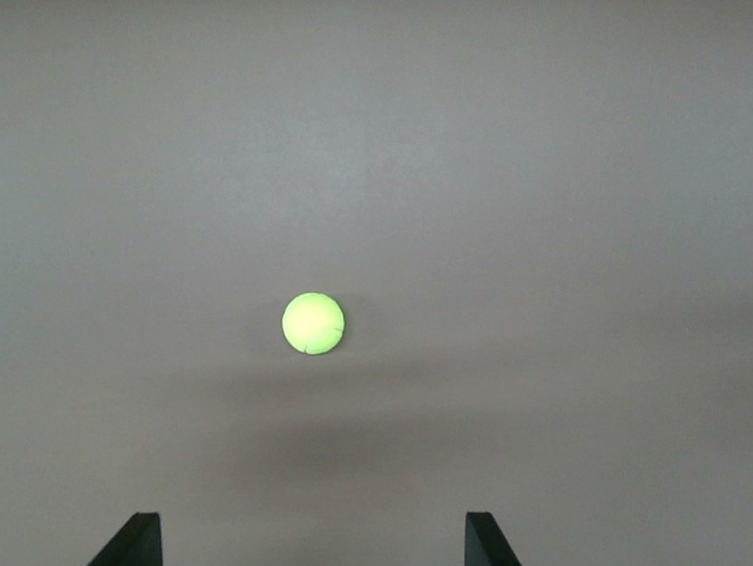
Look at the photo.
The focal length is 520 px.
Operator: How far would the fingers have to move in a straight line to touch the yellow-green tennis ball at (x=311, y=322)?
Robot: 38.4 centimeters
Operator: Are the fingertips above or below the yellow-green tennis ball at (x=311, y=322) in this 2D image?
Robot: below
